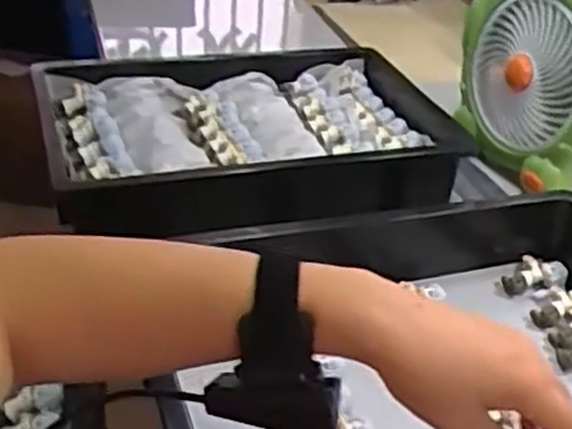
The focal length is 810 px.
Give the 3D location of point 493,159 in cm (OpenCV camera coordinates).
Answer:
(27.3, -7.2, 106.1)

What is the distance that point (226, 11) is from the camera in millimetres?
2207

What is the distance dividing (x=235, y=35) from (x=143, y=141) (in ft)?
4.342

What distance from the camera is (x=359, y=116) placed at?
3.624 feet

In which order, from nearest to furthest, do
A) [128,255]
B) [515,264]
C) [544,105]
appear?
1. [128,255]
2. [515,264]
3. [544,105]

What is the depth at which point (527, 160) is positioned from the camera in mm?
976

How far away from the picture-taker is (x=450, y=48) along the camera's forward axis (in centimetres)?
147.0

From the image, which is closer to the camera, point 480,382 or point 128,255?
point 480,382

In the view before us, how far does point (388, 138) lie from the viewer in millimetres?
1022

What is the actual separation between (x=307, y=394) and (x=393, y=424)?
0.691 feet

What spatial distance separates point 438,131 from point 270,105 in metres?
0.226

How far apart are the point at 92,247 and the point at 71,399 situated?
13.6 cm

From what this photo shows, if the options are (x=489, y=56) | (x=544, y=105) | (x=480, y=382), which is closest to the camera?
(x=480, y=382)

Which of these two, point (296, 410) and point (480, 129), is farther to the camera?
point (480, 129)

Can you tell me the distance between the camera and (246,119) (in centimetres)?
105.5

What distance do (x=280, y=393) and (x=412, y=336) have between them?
8.2 cm

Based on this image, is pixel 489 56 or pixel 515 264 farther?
pixel 489 56

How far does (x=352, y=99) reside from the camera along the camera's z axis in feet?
3.752

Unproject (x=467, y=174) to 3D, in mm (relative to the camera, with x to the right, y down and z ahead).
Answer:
(229, -50, 1015)

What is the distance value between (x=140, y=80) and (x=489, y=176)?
491 mm

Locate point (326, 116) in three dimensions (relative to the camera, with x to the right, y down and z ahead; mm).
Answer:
(54, -129, 1075)

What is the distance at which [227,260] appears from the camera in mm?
408

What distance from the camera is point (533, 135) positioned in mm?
1021
